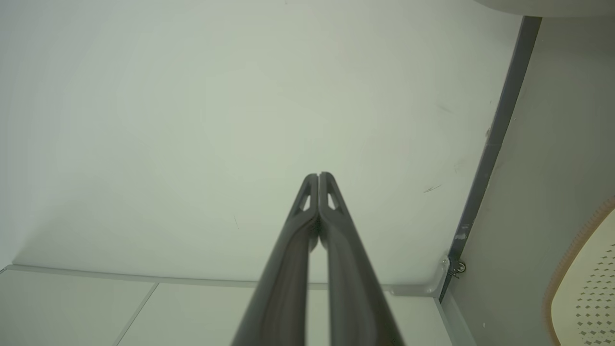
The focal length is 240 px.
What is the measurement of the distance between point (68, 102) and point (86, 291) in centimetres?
86.1

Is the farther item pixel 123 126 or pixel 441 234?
pixel 441 234

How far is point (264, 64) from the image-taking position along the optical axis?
0.63 metres

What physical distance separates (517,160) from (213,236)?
3.522 ft

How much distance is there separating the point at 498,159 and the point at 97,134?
1294 millimetres

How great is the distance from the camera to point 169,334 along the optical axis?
89.5 centimetres

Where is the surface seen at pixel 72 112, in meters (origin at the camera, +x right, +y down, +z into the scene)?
(-0.742, -0.246, 0.713)

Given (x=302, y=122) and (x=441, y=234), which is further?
(x=441, y=234)

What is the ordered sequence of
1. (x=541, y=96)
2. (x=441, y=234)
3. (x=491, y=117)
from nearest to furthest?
(x=541, y=96), (x=491, y=117), (x=441, y=234)

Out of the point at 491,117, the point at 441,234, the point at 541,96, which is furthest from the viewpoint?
the point at 441,234

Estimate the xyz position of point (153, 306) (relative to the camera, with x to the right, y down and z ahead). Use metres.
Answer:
(-0.665, 0.497, 0.989)

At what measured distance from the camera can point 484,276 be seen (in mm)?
815

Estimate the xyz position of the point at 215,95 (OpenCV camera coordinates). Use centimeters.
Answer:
(-26.9, -27.6, 68.0)

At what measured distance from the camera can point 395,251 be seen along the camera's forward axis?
0.99 meters

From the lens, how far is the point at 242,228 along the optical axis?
94.1cm

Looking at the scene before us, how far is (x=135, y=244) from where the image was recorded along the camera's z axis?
1009 mm

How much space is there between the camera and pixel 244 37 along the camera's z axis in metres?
0.60

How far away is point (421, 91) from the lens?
2.170 feet

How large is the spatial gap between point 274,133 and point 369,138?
0.30 m

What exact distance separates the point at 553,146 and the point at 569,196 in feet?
0.42

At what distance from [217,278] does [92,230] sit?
1.849ft

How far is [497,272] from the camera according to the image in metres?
0.76

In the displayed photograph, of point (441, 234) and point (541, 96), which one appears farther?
point (441, 234)
